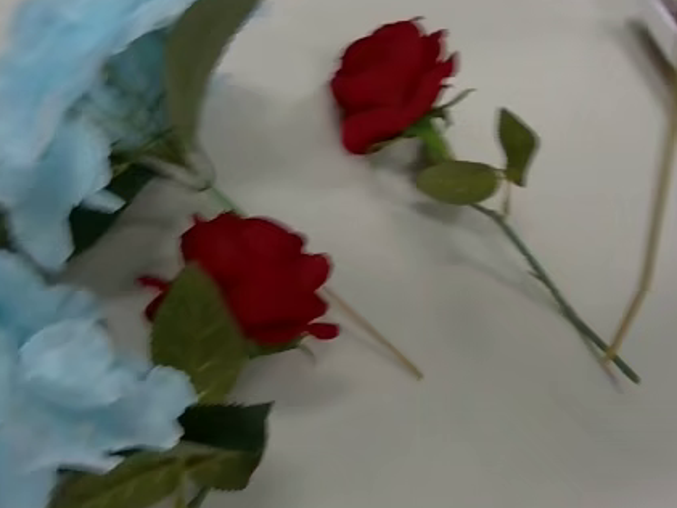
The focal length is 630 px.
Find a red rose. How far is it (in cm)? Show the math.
Location: (388, 82)
Opposite edges: (339, 106), (445, 55)
Size in pixels = √((445 - 339)² + (106 - 55)²) = 118 px
Real size ≈ 7.4 cm
Depth = focal length · real size / size in pixels = 630 · 7.4 / 118 = 39.5 cm
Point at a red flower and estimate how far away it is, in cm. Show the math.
Location: (267, 278)
Opposite edges: (250, 218), (268, 346)
Size in pixels = √((268 - 250)² + (346 - 218)²) = 129 px
Real size ≈ 6.0 cm
Depth = focal length · real size / size in pixels = 630 · 6.0 / 129 = 29.3 cm
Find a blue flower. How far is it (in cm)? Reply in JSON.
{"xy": [87, 63], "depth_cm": 25.7}
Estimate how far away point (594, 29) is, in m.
0.642
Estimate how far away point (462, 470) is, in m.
0.376
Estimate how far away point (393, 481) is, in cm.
35.3
